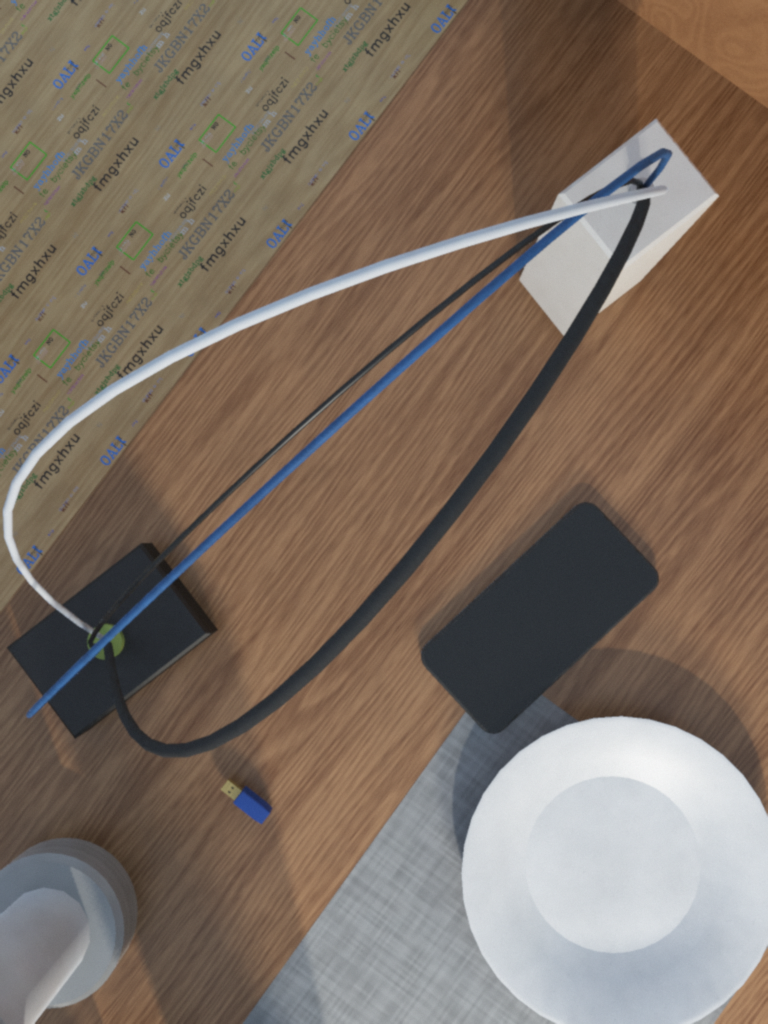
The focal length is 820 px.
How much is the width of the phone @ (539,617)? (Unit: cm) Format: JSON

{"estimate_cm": 7.6}

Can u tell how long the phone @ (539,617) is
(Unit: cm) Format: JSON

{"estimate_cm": 15.8}

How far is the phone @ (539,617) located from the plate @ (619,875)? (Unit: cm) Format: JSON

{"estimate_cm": 18.0}

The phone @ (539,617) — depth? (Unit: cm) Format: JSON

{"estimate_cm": 54.9}

